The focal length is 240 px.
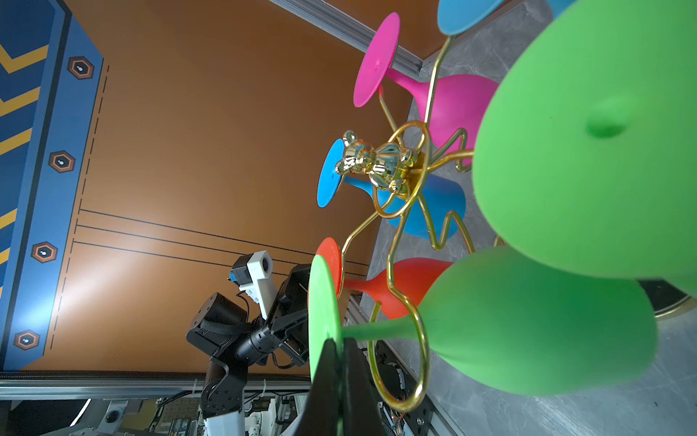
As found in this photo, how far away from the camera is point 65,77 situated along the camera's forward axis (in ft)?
1.718

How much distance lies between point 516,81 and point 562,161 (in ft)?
0.110

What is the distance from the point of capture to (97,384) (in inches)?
23.40

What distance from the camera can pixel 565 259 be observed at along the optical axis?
0.062 m

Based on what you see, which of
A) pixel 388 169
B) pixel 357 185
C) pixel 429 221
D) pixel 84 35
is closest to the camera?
pixel 388 169

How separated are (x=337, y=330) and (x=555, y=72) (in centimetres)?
10.4

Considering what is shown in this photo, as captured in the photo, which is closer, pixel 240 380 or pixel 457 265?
pixel 457 265

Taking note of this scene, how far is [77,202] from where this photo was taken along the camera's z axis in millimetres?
558

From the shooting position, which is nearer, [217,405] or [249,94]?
[217,405]

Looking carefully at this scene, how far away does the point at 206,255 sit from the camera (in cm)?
66.5

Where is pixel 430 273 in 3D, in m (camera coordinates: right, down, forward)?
(0.088, 0.057, 0.239)

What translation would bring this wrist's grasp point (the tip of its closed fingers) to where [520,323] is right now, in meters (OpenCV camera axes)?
(0.072, -0.009, 0.001)

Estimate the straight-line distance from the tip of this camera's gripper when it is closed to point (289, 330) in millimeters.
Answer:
249

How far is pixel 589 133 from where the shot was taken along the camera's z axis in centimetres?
6.3

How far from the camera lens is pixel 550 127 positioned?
0.236 ft

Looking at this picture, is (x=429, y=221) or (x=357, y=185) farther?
(x=357, y=185)

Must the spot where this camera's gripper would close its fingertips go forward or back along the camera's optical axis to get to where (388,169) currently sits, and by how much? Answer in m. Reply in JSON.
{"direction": "forward", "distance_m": 0.072}

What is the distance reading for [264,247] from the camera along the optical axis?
71.4cm

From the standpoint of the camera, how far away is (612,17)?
0.062 metres

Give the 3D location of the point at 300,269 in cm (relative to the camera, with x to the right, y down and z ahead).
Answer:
(-6.8, 9.3, 41.7)

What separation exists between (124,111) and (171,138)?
0.342 feet

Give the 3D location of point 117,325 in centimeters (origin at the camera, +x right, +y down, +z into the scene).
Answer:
(-56.1, 27.0, 61.5)

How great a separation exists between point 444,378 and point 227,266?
0.577 meters

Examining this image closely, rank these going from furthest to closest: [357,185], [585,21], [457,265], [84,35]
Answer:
1. [84,35]
2. [357,185]
3. [457,265]
4. [585,21]

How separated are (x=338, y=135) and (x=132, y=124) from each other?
0.515 metres

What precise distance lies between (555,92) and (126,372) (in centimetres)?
93.8

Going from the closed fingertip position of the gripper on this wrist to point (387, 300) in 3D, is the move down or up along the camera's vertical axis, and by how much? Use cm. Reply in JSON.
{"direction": "down", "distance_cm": 3.2}
